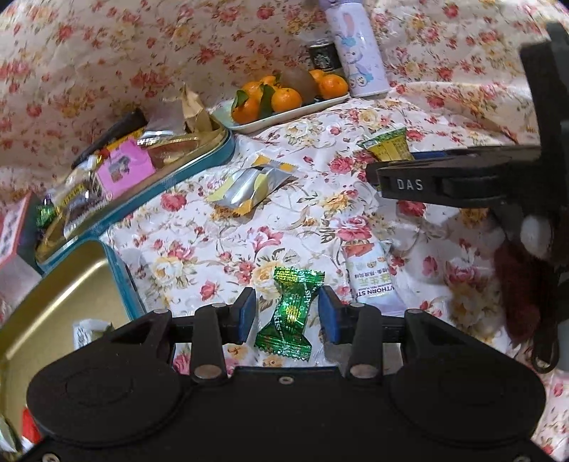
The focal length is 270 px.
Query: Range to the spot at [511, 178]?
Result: around 8.7 cm
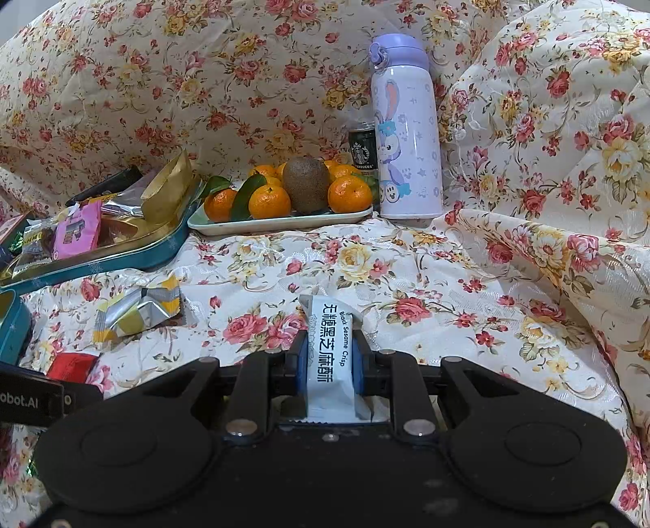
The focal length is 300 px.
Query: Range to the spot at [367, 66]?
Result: around 29.3 cm
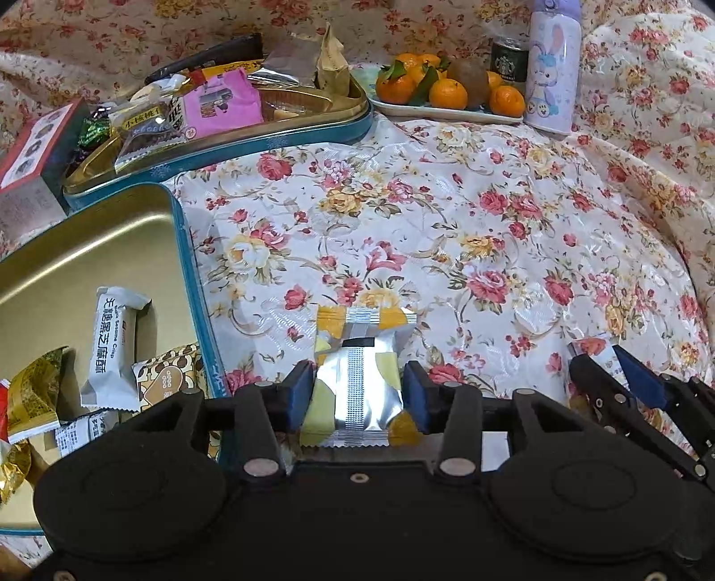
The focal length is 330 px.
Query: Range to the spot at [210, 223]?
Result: around 21.8 cm
